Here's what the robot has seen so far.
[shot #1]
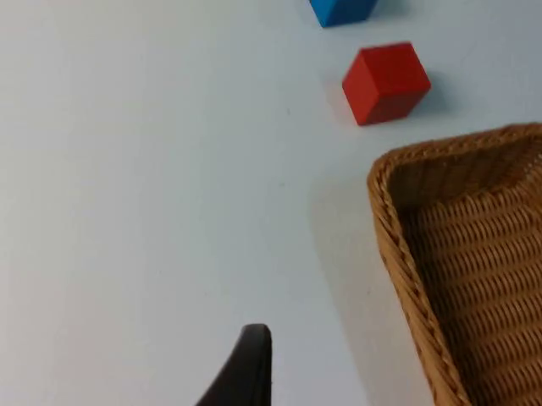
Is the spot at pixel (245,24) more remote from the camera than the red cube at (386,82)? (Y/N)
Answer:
Y.
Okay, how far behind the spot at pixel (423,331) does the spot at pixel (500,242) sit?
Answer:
110 mm.
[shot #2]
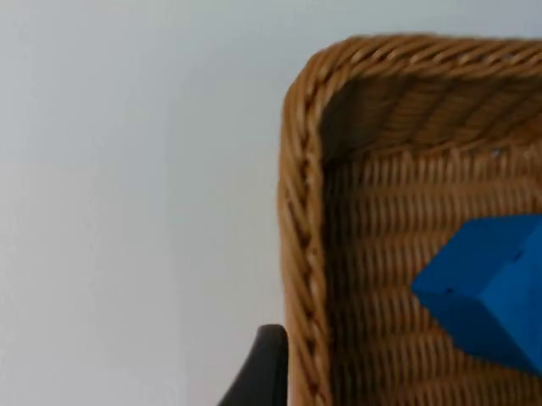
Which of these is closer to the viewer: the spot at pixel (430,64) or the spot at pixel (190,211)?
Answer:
The spot at pixel (430,64).
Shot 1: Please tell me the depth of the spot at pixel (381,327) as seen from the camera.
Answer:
400 mm.
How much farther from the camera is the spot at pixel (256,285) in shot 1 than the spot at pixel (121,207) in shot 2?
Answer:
158 mm.
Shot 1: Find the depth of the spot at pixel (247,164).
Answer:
441 mm.
